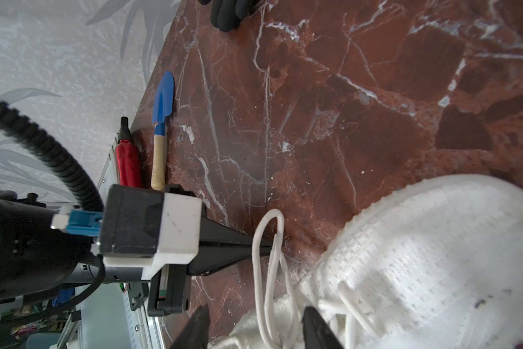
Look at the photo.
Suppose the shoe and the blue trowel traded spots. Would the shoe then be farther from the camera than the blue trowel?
Yes
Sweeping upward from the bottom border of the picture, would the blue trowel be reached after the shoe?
Yes
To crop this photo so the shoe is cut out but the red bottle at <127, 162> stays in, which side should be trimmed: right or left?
Right
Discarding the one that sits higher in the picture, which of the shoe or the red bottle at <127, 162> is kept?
The shoe
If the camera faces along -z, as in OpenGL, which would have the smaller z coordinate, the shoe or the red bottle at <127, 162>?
The red bottle
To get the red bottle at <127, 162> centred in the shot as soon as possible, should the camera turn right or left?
Left
